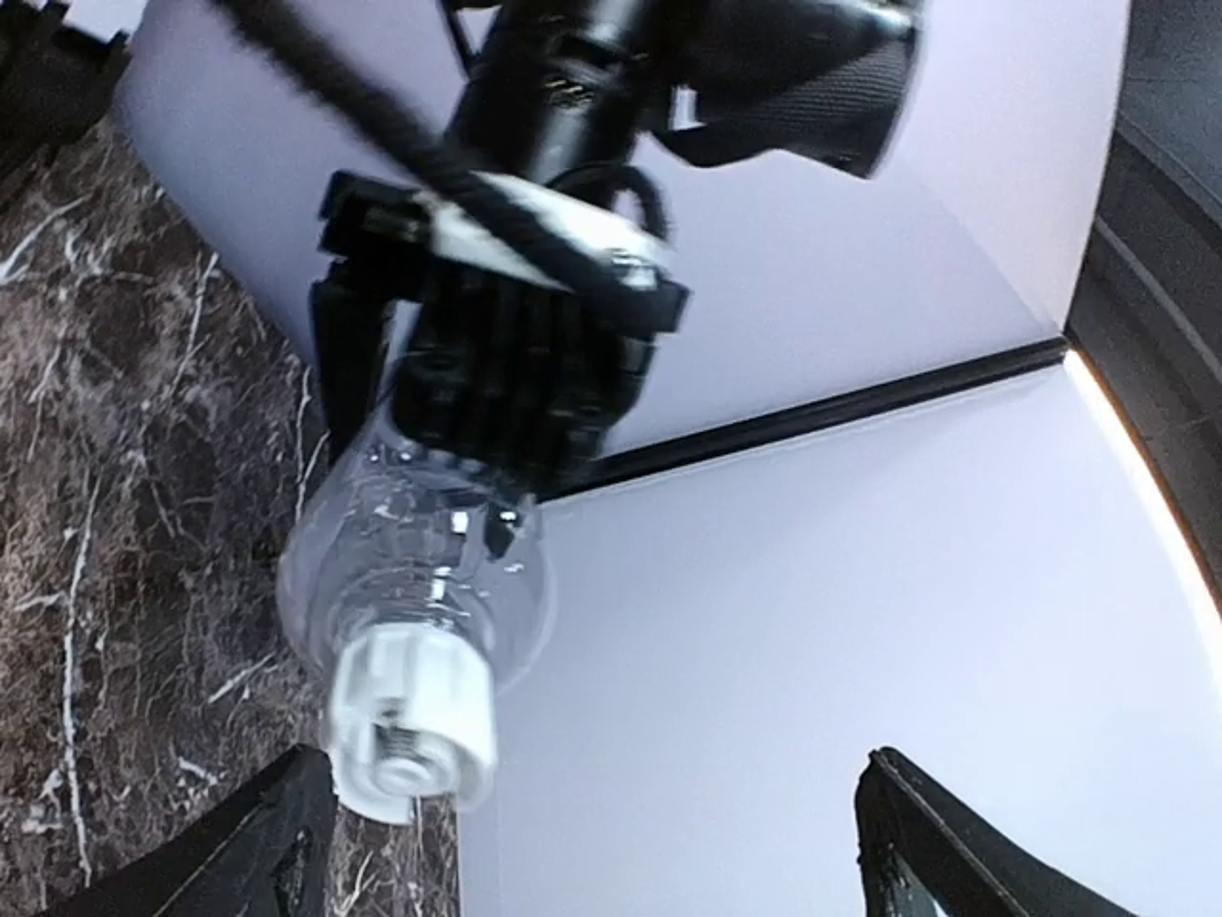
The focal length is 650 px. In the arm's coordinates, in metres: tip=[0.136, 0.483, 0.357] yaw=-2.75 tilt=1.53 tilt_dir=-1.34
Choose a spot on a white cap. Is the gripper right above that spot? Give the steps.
White cap: pixel (409, 725)
Spot straight below the gripper: (401, 806)
Offset right in the image ≈ -0.011 m
Offset up in the image ≈ 0.010 m
Image right, in the arm's axes = (cos(yaw), sin(yaw)) = (cos(-2.75), sin(-2.75)) = (-0.924, -0.382)
Image up, in the arm's axes = (-sin(yaw), cos(yaw)) = (0.382, -0.924)
Move = offset right × image right + offset up × image up = -0.011 × (-0.924, -0.382) + 0.010 × (0.382, -0.924) = (0.014, -0.005) m
New position = tip + move = (0.136, 0.483) + (0.014, -0.005) = (0.150, 0.478) m
Length of the move = √(0.014² + (-0.005)²) = 0.015 m
Lined up (within 0.02 m)? 0.015 < 0.02, so yes
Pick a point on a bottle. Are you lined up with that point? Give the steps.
Bottle: pixel (413, 600)
Spot straight below the gripper: (401, 806)
Offset right in the image ≈ -0.014 m
Offset up in the image ≈ 0.036 m
Image right, in the arm's axes = (cos(yaw), sin(yaw)) = (cos(-2.75), sin(-2.75)) = (-0.924, -0.382)
Image up, in the arm's axes = (-sin(yaw), cos(yaw)) = (0.382, -0.924)
Move = offset right × image right + offset up × image up = -0.014 × (-0.924, -0.382) + 0.036 × (0.382, -0.924) = (0.027, -0.028) m
New position = tip + move = (0.136, 0.483) + (0.027, -0.028) = (0.163, 0.455) m
Length of the move = √(0.027² + (-0.028)²) = 0.039 m
Lined up (within 0.02 m)? 0.039 ≥ 0.02, so no
